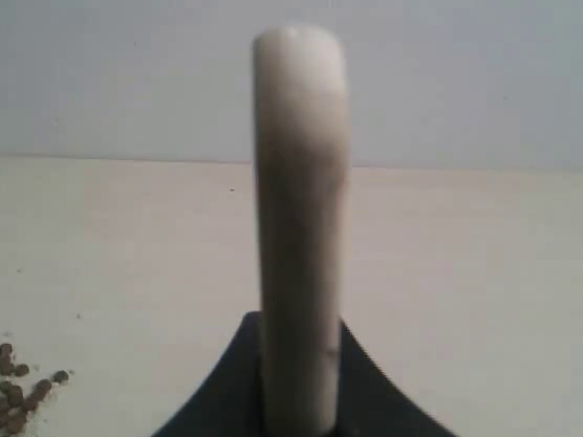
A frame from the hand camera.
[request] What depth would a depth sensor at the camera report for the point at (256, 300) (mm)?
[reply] about 366 mm
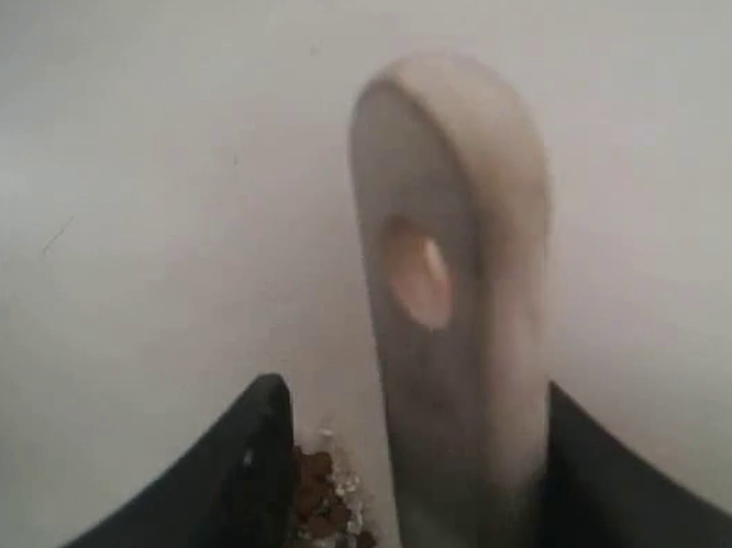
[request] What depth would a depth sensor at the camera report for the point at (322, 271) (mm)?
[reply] about 259 mm
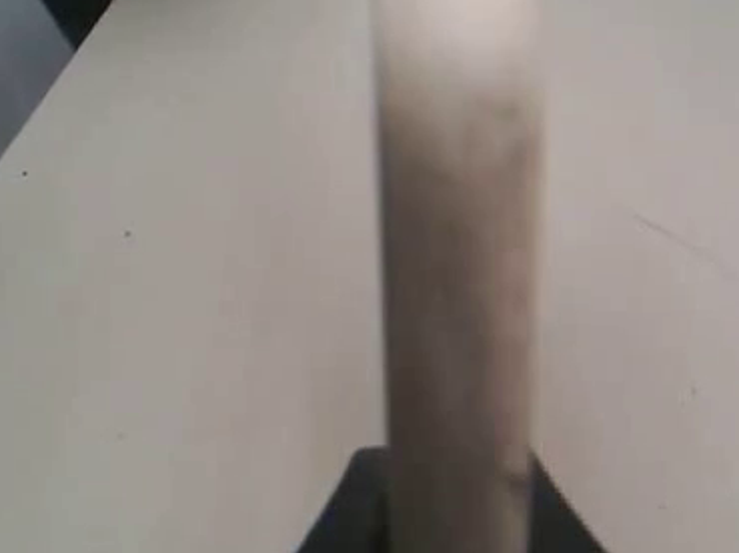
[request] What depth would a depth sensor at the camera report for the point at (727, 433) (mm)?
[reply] about 339 mm
